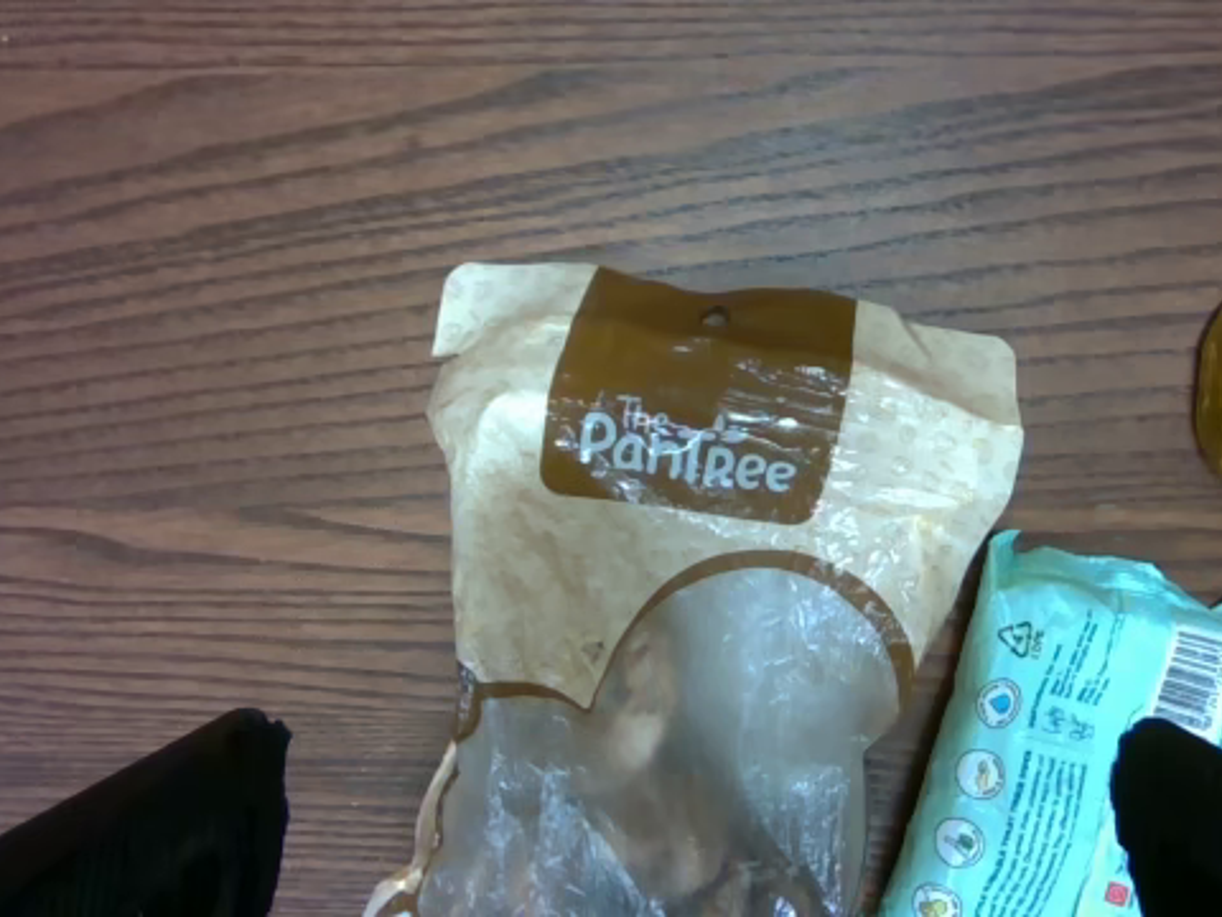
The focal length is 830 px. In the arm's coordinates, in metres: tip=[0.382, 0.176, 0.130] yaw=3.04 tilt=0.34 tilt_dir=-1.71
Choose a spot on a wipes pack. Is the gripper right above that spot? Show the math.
Wipes pack: at (1073, 717)
Spot straight below the gripper: (717, 555)
Error right in the picture ~ 0.092 m
Error up in the picture ~ -0.042 m
Picture right, in the arm's axes = (cos(yaw), sin(yaw)) = (cos(3.04), sin(3.04)) = (-0.995, 0.101)
Picture up, in the arm's axes = (-sin(yaw), cos(yaw)) = (-0.101, -0.995)
Move = error right * picture right + error up * picture up = 0.092 * (-0.995, 0.101) + (-0.042) * (-0.101, -0.995) = (-0.087, 0.051) m
Goal = tip + move = (0.382, 0.176) + (-0.087, 0.051) = (0.295, 0.227) m
Length of the move = sqrt((-0.087)**2 + 0.051**2) = 0.101 m
Lined up (within 0.02 m)? 0.101 >= 0.02, so no
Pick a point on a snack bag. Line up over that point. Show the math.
Snack bag: at (729, 508)
Spot straight below the gripper: (717, 555)
Error right in the picture ~ 0.003 m
Error up in the picture ~ 0.012 m
Picture right, in the arm's axes = (cos(yaw), sin(yaw)) = (cos(3.04), sin(3.04)) = (-0.995, 0.101)
Picture up, in the arm's axes = (-sin(yaw), cos(yaw)) = (-0.101, -0.995)
Move = error right * picture right + error up * picture up = 0.003 * (-0.995, 0.101) + 0.012 * (-0.101, -0.995) = (-0.004, -0.012) m
Goal = tip + move = (0.382, 0.176) + (-0.004, -0.012) = (0.378, 0.164) m
Length of the move = sqrt((-0.004)**2 + (-0.012)**2) = 0.013 m
Already lined up (within 0.02 m)? 0.013 < 0.02, so yes
